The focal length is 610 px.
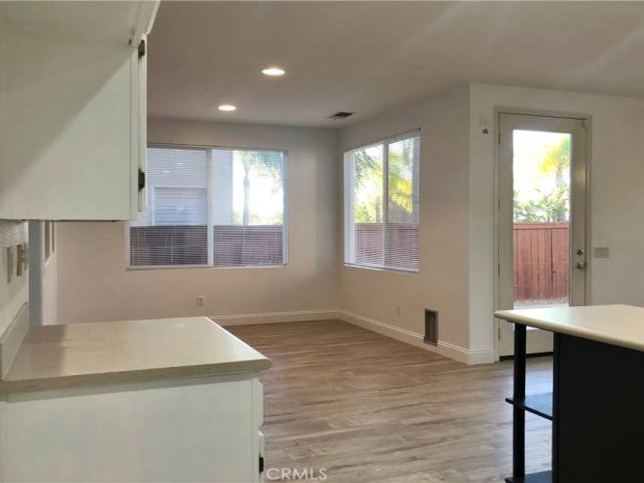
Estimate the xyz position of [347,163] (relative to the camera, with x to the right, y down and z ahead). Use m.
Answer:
(0.31, -0.95, 7.42)

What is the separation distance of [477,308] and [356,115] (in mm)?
2557

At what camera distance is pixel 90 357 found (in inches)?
67.2

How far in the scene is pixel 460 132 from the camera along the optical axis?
5.08 metres

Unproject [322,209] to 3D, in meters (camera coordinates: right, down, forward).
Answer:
(0.00, -0.40, 7.54)

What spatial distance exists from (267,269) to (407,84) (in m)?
3.10

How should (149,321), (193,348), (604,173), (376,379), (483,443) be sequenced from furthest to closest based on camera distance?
(604,173)
(376,379)
(483,443)
(149,321)
(193,348)

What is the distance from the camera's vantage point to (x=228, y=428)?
167 cm

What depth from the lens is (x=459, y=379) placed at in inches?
180

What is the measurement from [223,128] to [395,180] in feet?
7.04

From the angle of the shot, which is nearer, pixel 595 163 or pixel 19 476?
pixel 19 476

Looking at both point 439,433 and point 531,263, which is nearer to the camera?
point 439,433

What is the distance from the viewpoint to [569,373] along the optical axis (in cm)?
239

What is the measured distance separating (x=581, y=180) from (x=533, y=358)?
1.66 meters

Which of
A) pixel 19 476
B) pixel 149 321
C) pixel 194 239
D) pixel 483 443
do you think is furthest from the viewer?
pixel 194 239

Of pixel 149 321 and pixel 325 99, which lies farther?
pixel 325 99

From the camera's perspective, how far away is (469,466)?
2.92 metres

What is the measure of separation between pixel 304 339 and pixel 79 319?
7.90ft

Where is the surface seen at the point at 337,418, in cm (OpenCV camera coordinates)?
(9, 106, 366)

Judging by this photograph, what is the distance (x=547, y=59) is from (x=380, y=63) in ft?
3.85

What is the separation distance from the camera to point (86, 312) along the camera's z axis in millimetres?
6548

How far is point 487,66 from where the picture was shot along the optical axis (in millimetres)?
4454

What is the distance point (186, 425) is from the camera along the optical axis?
1.63 m
